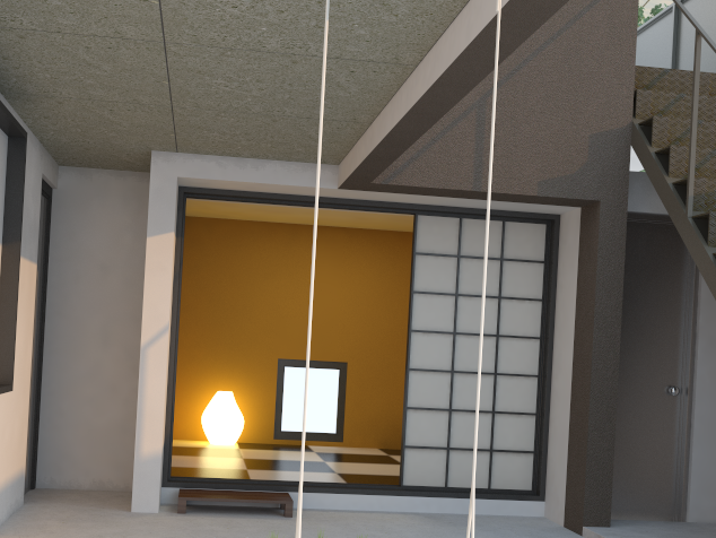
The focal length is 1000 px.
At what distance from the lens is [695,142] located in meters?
5.45

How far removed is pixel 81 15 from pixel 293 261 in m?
5.81

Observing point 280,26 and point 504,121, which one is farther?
point 504,121

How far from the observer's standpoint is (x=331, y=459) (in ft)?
26.8

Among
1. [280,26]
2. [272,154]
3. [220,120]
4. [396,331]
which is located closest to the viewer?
[280,26]

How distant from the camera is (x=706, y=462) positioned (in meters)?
6.48

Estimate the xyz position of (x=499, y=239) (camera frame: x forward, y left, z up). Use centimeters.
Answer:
(685, -96, 20)

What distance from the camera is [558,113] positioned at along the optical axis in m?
6.15

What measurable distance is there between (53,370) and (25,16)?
11.6 ft

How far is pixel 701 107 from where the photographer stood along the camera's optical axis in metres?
6.32

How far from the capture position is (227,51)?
3941 mm

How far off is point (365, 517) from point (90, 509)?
1.70 m

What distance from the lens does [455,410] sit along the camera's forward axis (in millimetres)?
6705

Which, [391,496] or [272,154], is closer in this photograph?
[272,154]

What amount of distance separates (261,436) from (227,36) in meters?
5.94

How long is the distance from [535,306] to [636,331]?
69 centimetres

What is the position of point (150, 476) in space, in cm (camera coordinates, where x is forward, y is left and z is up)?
(592, 125, -125)

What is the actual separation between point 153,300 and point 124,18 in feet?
8.72

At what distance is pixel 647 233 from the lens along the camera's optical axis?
664cm

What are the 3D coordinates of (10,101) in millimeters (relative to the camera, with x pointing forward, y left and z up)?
(4951, 1718, 827)

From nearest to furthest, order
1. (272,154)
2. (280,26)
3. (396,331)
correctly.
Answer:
(280,26), (272,154), (396,331)

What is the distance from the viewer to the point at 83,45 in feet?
13.0

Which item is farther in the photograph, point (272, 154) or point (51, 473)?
point (51, 473)
